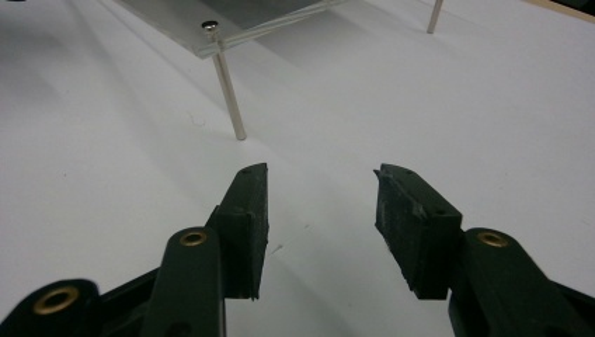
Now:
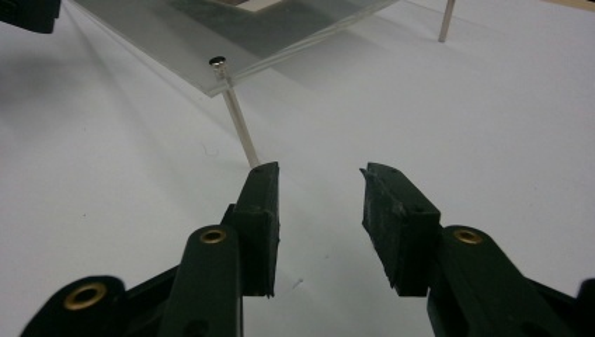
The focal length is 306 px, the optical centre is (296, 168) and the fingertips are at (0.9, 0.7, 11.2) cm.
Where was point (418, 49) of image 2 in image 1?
[407, 39]
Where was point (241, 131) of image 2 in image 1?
[230, 101]
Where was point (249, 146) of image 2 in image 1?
[236, 117]
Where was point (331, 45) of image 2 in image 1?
[320, 26]
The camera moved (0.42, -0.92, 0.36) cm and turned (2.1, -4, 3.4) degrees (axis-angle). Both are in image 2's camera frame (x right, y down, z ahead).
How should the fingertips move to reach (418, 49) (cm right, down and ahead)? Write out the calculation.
In image 1: (407, 39)
Lens distortion: small
Without the rotation = (407, 39) rotated by (-2.1, 4, -3.4) degrees = (422, 42)
Disparity in y = 42 - 49 = -7 px, too small to triangulate
Depth by eye ≈ 26.9 cm
Right of the camera = (x - centre x) * depth / focal length = (418 - 296) * 26.9 / 306 = 10.7 cm
Down from the camera = (y - centre y) * depth / focal length = (49 - 168) * 26.9 / 306 = -10.5 cm
From the fingertips = (right, down, depth) - fingertips = (10.7, -10.5, 26.9) - (0.9, 0.7, 11.2) = (9.8, -11.2, 15.7) cm
Is that point where the fingertips would close? no
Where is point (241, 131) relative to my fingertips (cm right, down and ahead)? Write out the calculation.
In image 1: (230, 101)
Lens distortion: small, but the shift is too small to rely on once the turn is undone
Depth by eye ≈ 18.3 cm
Right of the camera = (x - centre x) * depth / focal length = (241 - 296) * 18.3 / 306 = -3.3 cm
Down from the camera = (y - centre y) * depth / focal length = (131 - 168) * 18.3 / 306 = -2.2 cm
From the fingertips = (right, down, depth) - fingertips = (-3.3, -2.2, 18.3) - (0.9, 0.7, 11.2) = (-4.2, -2.9, 7.1) cm
Is that point where the fingertips would close? no
